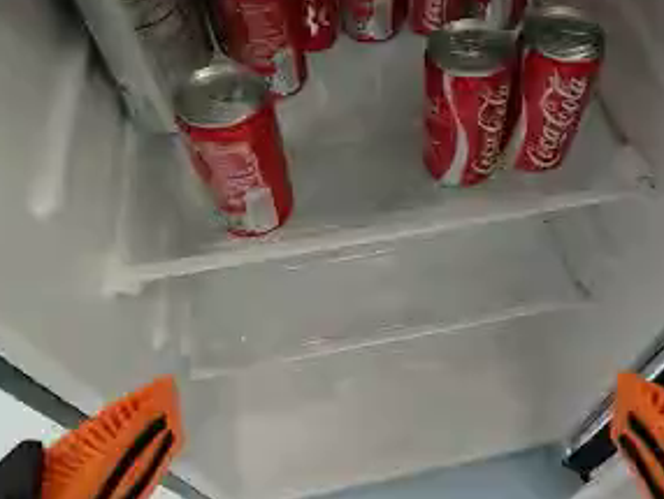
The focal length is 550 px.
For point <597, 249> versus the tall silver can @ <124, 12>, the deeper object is point <597, 249>.
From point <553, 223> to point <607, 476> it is 10.3 inches.
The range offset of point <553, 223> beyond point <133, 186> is 5.2 inches.
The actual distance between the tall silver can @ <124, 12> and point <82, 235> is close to 5.8 inches.
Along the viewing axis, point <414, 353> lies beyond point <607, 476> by 8.7 inches.
